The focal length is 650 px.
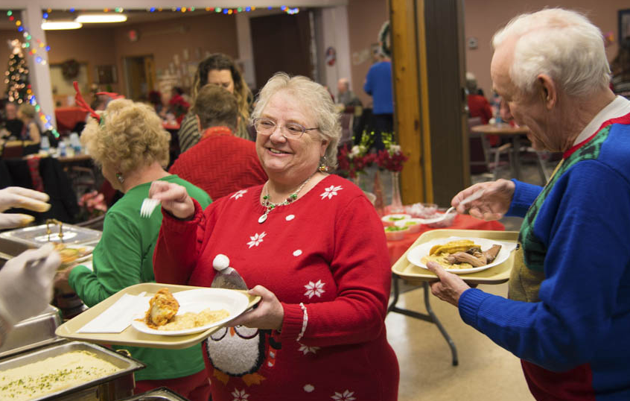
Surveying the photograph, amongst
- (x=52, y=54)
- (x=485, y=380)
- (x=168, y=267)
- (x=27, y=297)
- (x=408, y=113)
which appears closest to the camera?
(x=27, y=297)

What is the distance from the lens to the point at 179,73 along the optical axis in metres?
16.1

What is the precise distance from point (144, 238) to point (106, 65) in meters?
17.3

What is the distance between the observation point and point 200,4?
37.3 ft

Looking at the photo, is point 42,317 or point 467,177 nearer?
point 42,317

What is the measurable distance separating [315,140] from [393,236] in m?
1.32

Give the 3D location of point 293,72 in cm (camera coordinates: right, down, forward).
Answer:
(-45, -262, 1335)

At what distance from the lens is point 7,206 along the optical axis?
57.8 inches

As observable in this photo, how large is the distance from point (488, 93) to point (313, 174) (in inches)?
429

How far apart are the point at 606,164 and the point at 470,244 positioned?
2.22 feet

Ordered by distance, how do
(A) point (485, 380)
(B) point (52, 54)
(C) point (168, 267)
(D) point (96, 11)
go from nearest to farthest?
(C) point (168, 267)
(A) point (485, 380)
(D) point (96, 11)
(B) point (52, 54)

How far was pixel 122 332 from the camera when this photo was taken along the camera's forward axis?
1.33 metres

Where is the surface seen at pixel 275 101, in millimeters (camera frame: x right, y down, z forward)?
(-102, -252, 1663)

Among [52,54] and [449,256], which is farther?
[52,54]

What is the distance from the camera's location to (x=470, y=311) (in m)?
1.30

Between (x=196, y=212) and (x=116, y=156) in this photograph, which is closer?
(x=196, y=212)

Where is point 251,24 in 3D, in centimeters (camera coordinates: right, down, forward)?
(-139, -383, 1423)

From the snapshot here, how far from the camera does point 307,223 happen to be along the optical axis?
60.8 inches

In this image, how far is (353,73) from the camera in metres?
13.6

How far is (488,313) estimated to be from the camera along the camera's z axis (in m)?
1.26

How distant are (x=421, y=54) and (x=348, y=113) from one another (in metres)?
5.39

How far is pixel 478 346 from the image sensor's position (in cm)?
358

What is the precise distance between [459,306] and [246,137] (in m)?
2.12
